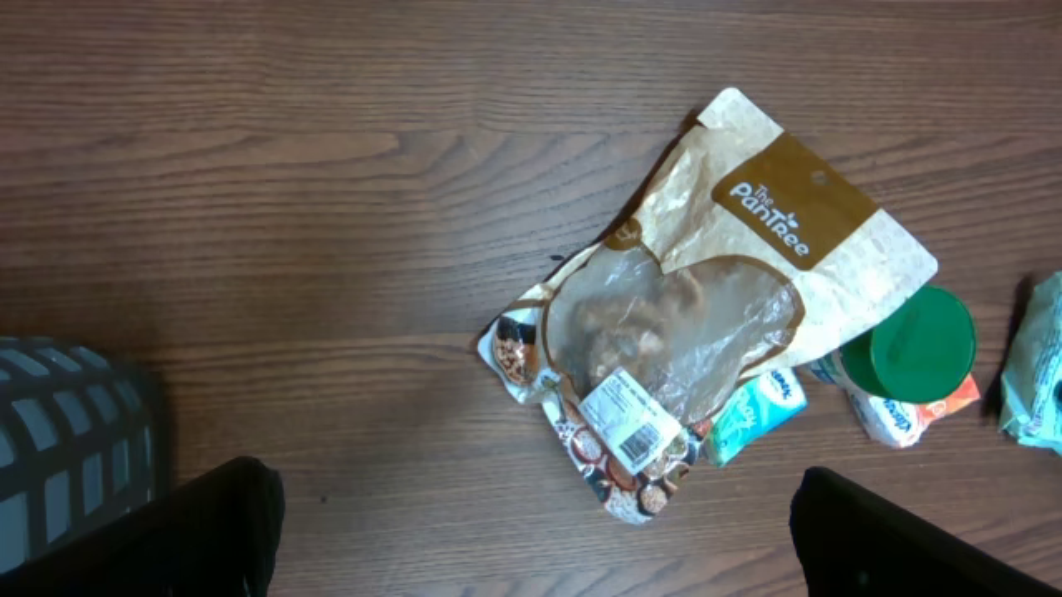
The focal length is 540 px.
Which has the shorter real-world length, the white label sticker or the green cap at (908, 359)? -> The white label sticker.
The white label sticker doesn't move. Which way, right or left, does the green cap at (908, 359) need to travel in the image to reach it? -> Left.
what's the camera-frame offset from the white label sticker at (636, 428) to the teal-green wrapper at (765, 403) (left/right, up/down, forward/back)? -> Right by 8.9cm / up by 0.5cm / forward by 4.2cm.
